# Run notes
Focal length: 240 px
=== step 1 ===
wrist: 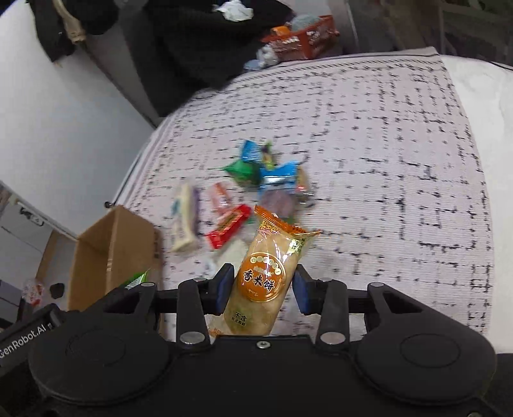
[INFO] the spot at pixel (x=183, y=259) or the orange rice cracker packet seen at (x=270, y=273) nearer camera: The orange rice cracker packet seen at (x=270, y=273).
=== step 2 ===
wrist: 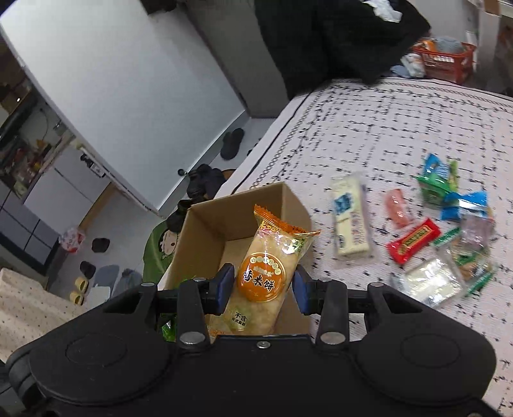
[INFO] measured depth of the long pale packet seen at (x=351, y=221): 29 cm.
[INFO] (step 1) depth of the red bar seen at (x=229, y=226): 31 cm.
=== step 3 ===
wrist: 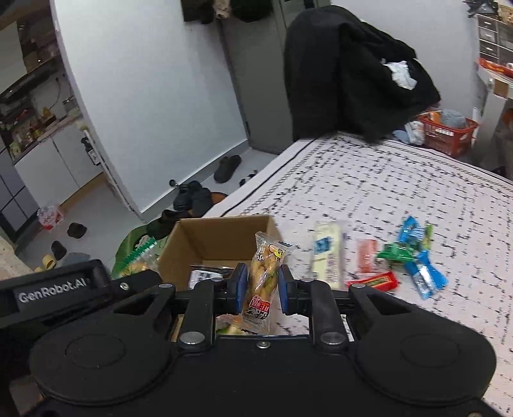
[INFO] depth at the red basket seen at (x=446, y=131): 44 cm.
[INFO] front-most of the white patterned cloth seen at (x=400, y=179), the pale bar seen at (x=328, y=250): The pale bar.
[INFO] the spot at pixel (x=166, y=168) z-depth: 133 cm.
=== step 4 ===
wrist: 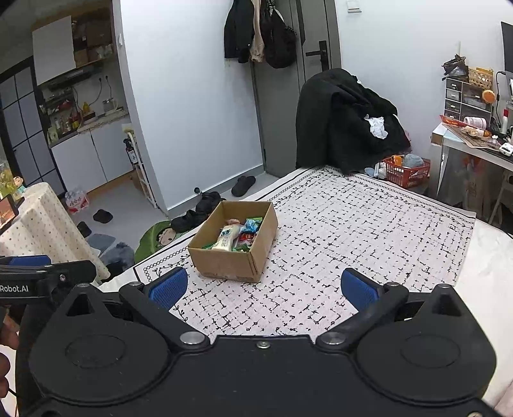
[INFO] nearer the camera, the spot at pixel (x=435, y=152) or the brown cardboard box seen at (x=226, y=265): The brown cardboard box seen at (x=226, y=265).
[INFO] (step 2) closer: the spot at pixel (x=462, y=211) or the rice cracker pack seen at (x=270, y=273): The rice cracker pack seen at (x=270, y=273).
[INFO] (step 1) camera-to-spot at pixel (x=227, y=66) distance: 52 cm.
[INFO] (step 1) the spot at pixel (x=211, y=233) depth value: 32 cm.
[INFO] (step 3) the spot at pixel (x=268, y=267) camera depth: 14 cm.
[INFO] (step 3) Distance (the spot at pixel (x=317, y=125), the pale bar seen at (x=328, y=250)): 39 cm.
